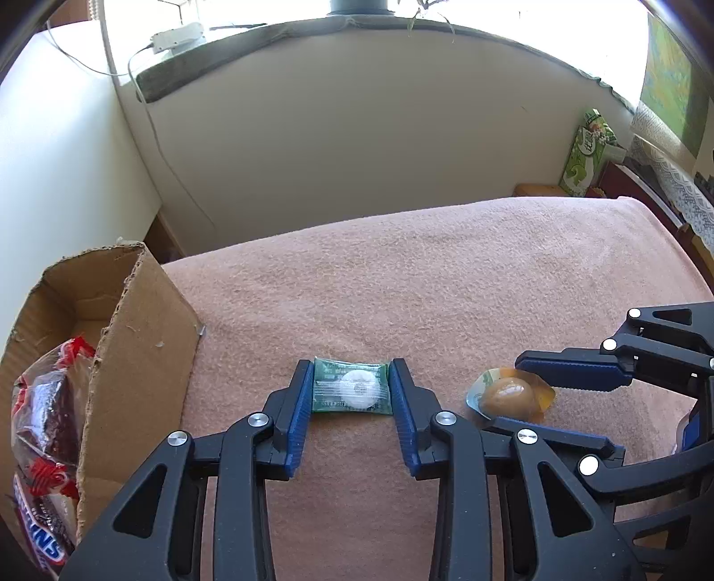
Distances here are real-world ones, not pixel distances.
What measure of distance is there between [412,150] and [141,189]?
0.61 metres

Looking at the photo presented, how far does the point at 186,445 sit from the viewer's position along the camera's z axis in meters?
0.06

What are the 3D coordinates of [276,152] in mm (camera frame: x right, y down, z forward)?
(-152, -293, 489)

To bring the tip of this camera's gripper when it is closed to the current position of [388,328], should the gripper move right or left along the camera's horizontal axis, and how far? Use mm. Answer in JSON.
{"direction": "right", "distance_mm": 19}

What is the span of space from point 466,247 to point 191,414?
192 millimetres

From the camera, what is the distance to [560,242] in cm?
16.7

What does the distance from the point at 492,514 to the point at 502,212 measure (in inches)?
8.14

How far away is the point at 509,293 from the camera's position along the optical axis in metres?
0.15

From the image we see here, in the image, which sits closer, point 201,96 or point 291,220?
point 201,96

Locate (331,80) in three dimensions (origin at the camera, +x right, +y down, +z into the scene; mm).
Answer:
(-38, -405, 397)

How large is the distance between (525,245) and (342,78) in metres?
0.46

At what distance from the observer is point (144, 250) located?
9.6 centimetres

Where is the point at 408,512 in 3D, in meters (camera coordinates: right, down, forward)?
(0.023, 0.088, 0.085)

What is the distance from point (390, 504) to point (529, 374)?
84 millimetres

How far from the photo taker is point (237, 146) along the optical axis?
45.7 centimetres

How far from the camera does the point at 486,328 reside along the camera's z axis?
0.440 ft

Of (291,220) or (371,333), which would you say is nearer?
(371,333)

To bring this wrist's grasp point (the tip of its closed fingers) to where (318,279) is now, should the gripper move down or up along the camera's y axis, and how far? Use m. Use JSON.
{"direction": "up", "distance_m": 0.045}

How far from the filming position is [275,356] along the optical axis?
0.13 metres

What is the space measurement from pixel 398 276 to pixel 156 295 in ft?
0.42

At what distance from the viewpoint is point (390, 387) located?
0.11 metres

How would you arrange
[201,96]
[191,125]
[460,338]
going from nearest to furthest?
[460,338], [201,96], [191,125]

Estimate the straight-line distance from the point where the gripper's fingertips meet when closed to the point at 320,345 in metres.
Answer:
0.02

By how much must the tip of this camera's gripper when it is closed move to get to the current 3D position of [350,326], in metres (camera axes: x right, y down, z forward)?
(0.000, -0.019, 0.010)

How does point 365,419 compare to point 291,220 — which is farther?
point 291,220

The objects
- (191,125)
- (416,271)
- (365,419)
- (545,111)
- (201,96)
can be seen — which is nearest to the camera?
(365,419)

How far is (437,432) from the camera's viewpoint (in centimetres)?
7.3
